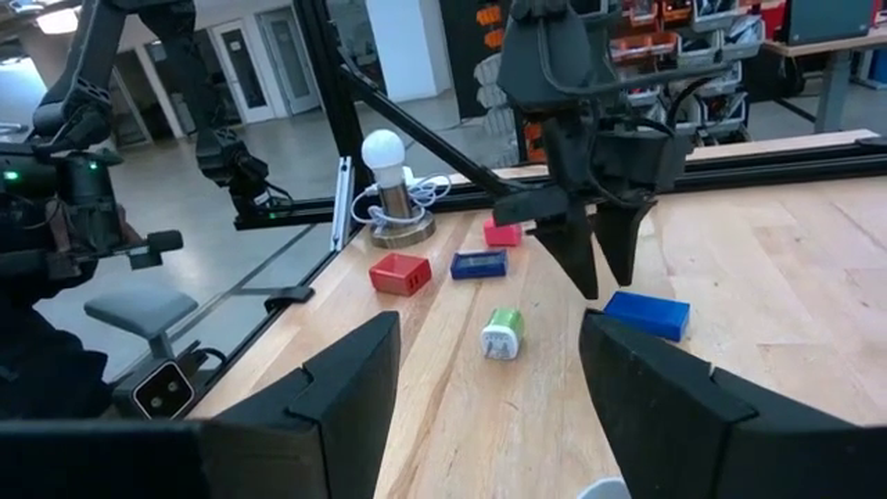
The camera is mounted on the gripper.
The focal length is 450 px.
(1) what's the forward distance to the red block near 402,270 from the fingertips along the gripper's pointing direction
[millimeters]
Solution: About 366 mm along the axis.
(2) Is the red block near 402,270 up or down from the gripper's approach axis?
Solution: The gripper should go down.
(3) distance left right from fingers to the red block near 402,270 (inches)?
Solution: 2.3 in to the left, roughly.
